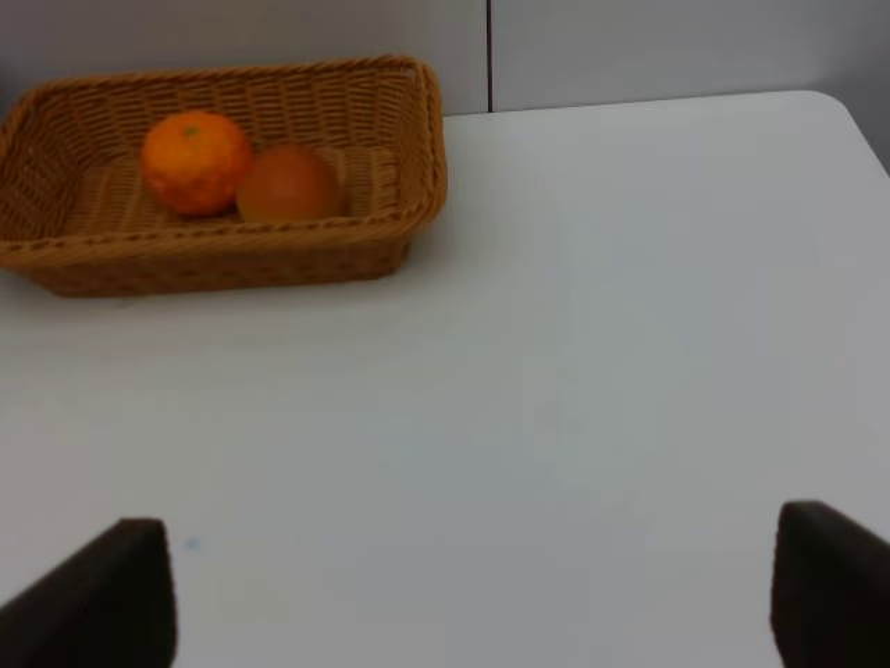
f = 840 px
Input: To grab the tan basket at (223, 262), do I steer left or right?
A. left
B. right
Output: A. left
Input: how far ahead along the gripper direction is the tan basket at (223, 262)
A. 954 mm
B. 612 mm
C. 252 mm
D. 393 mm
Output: D. 393 mm
